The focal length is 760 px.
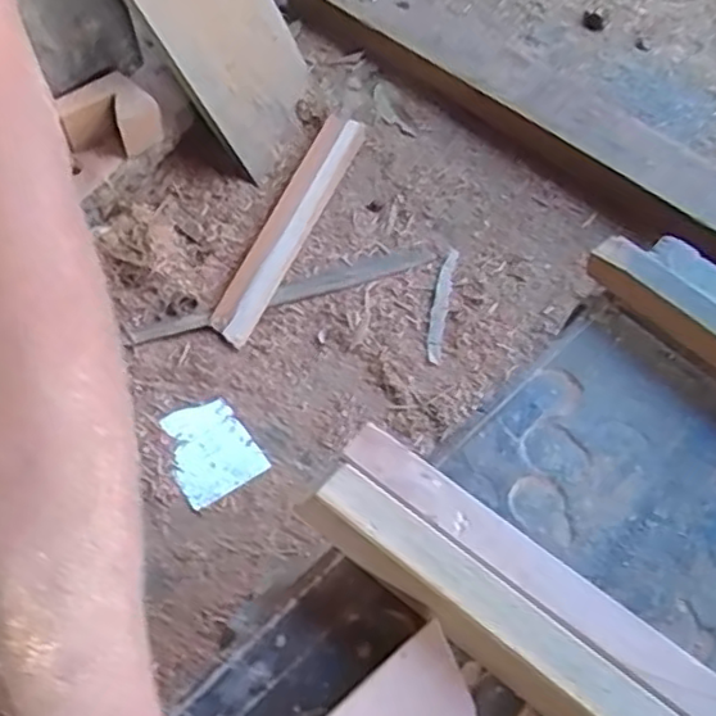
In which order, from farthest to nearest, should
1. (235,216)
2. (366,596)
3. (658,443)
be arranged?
(235,216) → (658,443) → (366,596)

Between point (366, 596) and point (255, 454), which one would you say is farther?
point (255, 454)

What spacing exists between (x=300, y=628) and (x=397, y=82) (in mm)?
1253

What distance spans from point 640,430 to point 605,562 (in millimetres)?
97

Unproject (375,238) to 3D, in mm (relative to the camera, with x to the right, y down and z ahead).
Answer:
(28, -195, 1240)

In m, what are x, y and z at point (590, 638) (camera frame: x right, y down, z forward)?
(0.113, 0.136, 0.371)

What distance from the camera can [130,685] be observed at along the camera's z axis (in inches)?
11.62

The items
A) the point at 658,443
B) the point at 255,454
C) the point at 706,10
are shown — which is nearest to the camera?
the point at 658,443

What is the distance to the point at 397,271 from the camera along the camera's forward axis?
119.6 centimetres

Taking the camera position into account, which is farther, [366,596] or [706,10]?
[706,10]

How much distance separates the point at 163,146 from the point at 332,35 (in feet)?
1.717

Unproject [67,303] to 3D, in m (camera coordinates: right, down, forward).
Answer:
(-0.095, -0.018, 0.251)

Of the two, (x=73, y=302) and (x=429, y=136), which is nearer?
(x=73, y=302)

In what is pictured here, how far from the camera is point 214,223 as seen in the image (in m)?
1.215

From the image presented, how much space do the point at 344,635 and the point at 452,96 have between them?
1177 millimetres

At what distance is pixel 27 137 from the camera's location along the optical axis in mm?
240

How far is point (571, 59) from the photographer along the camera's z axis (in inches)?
63.80

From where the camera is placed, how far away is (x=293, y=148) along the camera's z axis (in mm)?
1333

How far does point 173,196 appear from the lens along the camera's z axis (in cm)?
122.7

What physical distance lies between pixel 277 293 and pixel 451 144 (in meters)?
0.457

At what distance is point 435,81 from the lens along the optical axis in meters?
1.428

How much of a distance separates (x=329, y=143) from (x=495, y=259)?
387mm

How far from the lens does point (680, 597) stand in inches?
17.26
